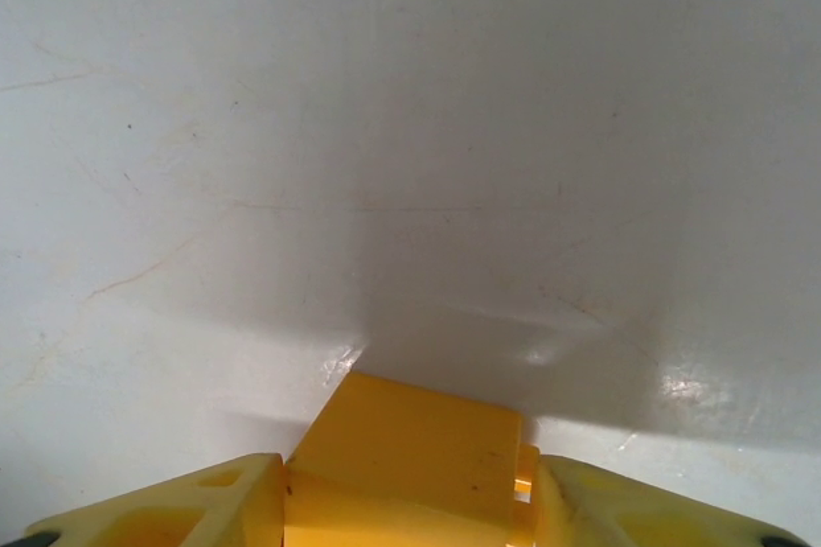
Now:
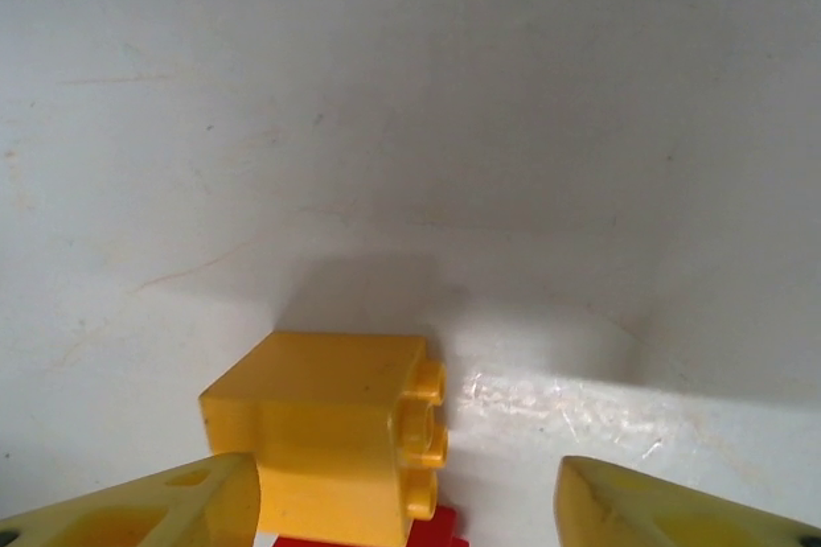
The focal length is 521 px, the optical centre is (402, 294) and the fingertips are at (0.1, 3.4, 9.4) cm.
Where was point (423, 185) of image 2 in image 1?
[351, 168]
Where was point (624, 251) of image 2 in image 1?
[574, 225]
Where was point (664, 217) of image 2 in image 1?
[614, 182]
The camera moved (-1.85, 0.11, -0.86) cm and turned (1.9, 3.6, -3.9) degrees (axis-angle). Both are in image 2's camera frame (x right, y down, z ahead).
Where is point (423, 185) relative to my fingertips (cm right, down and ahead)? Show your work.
In image 1: (351, 168)
Lens distortion: small
Without the rotation = (351, 168) rotated by (-1.9, -3.6, 3.9) degrees = (326, 181)
Disparity in x = 326 - 423 = -97 px
Pixels from centre = 326 - 402 = -76 px
Depth = (focal length × move right - pixels from centre × move ahead) / disparity = (521 × (-1.85) - (-76) × (-0.86)) / (-97) = (-963.85 - 65.36) / (-97) = -1029.21 / (-97) = 10.6 cm
Right of the camera = (x - centre x) × depth / focal length = (423 - 402) × 10.6 / 521 = 0.4 cm
Down from the camera = (y - centre y) × depth / focal length = (185 - 294) × 10.6 / 521 = -2.2 cm
Offset = (right, down, depth) - fingertips = (0.4, -2.2, 10.6) - (0.1, 3.4, 9.4) = (0.3, -5.6, 1.2) cm
Between the fingers? no
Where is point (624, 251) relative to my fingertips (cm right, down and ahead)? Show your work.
In image 1: (574, 225)
Lens distortion: small
Without the rotation = (574, 225) rotated by (-1.9, -3.6, 3.9) degrees = (541, 254)
Disparity in x = 541 - 624 = -83 px
Pixels from centre = 541 - 402 = 139 px
Depth = (focal length × move right - pixels from centre × move ahead) / disparity = (521 × (-1.85) - 139 × (-0.86)) / (-83) = (-963.85 - (-119.54)) / (-83) = -844.31 / (-83) = 10.2 cm
Right of the camera = (x - centre x) × depth / focal length = (624 - 402) × 10.2 / 521 = 4.3 cm
Down from the camera = (y - centre y) × depth / focal length = (251 - 294) × 10.2 / 521 = -0.8 cm
Offset = (right, down, depth) - fingertips = (4.3, -0.8, 10.2) - (0.1, 3.4, 9.4) = (4.2, -4.2, 0.8) cm
Between the fingers? no
